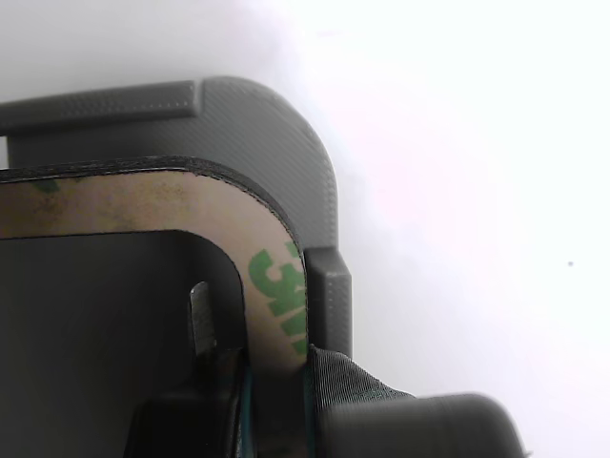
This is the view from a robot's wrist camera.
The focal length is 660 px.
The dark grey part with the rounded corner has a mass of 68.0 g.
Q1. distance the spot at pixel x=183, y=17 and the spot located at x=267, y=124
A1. About 6.9 cm

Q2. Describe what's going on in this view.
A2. A gripper at the bottom of the frame is holding a curved, dark-edged strip with tan adhesive backing. The strip lines up roughly with the rounded corner of a dark grey part that has raised edges. The surface behind it is plain and white.

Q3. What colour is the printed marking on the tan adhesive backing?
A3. Green

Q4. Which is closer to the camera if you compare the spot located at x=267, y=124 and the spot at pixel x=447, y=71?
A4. The spot located at x=267, y=124

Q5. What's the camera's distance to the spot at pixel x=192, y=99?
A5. About 13.5 cm

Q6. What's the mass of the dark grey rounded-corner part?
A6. 68.0 g

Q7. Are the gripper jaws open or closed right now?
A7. Closed on the strip

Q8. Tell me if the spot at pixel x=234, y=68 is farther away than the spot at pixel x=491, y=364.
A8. Nope

